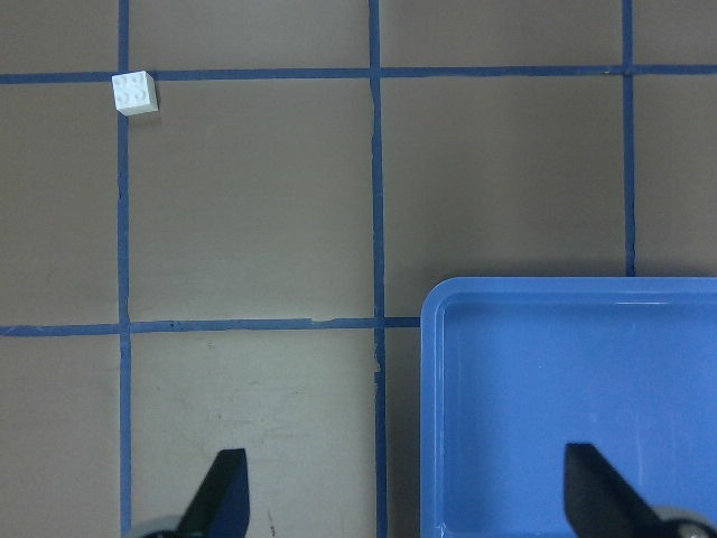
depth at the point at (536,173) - 49.5 centimetres.
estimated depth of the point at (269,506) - 48.4 centimetres.
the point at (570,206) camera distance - 49.5 centimetres.
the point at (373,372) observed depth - 48.8 centimetres.
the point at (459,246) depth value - 49.2 centimetres.
